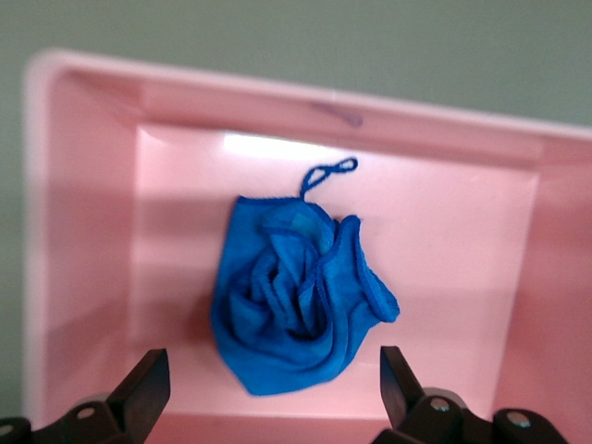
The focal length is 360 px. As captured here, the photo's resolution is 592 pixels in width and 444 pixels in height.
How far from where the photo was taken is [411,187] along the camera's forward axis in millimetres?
266

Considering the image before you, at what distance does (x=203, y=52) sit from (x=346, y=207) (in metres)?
0.145

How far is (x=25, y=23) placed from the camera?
0.736ft

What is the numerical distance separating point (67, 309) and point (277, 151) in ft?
0.513

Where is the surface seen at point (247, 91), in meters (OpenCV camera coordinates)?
(-0.022, -0.057, 0.154)

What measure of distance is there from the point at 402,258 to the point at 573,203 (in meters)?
0.121

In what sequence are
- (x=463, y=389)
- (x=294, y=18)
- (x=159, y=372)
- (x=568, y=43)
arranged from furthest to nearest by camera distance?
(x=463, y=389)
(x=568, y=43)
(x=294, y=18)
(x=159, y=372)

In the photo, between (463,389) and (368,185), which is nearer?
(368,185)

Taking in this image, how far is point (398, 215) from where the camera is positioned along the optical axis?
268mm

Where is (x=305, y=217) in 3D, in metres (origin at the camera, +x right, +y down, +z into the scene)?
(0.005, -0.004, 0.241)

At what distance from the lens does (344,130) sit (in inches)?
8.79

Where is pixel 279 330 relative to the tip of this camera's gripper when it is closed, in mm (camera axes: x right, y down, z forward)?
(-1, 11, 74)

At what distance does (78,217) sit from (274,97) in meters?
0.116

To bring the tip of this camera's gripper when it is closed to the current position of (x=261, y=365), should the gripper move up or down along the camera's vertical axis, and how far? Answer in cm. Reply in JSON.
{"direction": "down", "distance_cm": 3.9}

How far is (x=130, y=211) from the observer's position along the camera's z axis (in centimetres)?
24.2

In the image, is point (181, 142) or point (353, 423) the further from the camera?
point (353, 423)

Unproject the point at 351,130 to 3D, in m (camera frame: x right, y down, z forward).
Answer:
(0.033, -0.057, 0.222)

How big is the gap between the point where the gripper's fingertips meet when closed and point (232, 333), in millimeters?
93

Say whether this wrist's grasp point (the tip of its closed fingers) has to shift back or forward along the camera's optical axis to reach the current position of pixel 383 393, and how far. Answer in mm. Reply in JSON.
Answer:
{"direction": "back", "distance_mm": 20}

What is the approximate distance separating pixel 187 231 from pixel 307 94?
0.143 metres

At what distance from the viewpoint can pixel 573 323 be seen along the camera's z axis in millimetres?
239

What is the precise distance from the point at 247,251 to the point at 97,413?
15.0 cm

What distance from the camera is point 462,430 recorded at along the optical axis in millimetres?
97

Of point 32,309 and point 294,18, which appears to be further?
point 294,18

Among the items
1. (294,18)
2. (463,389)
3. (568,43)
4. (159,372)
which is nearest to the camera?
(159,372)

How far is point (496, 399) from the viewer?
301mm

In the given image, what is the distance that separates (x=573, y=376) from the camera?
237mm
